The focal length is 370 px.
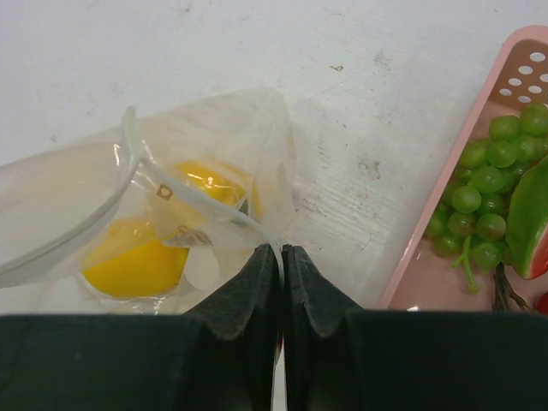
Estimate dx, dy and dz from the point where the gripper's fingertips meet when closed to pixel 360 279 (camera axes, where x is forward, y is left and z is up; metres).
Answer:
(0.152, -0.068, -0.042)

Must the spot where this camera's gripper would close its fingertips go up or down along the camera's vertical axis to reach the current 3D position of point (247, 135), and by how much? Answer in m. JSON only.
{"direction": "up", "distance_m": 0.078}

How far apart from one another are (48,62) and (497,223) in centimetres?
43.6

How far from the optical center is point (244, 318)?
7.5 cm

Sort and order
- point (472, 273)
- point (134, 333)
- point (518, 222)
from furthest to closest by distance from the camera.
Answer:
point (472, 273)
point (518, 222)
point (134, 333)

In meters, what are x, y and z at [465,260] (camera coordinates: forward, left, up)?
(0.264, -0.139, -0.040)

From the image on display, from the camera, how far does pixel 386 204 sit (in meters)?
0.30

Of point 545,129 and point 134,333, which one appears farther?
point 545,129

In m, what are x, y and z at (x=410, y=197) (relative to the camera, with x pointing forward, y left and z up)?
(0.302, -0.113, 0.007)

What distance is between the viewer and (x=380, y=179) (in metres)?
0.31

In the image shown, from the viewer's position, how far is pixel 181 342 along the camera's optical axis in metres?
0.04

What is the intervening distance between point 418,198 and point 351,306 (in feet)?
0.79

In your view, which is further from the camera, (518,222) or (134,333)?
(518,222)

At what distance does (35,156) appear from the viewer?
372 millimetres

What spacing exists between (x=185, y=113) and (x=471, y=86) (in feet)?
0.82

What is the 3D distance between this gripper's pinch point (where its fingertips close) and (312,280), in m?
0.05

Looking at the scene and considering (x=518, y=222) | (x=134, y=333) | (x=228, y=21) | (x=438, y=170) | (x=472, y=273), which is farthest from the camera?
(x=228, y=21)

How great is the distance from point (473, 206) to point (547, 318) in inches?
9.45

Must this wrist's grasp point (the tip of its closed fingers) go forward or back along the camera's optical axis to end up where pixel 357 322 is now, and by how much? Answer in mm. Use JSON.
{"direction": "back", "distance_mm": 111}

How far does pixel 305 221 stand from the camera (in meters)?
0.32

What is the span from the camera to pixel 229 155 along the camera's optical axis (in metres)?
0.31

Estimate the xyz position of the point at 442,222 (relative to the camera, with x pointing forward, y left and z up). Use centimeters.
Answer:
(26.5, -12.3, -1.2)

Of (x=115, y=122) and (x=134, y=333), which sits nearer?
(x=134, y=333)

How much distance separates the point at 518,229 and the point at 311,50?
22.4 cm

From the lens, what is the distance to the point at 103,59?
37.3 cm

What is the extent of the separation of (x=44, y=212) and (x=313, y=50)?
0.29 meters

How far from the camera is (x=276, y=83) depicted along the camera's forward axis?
336 mm
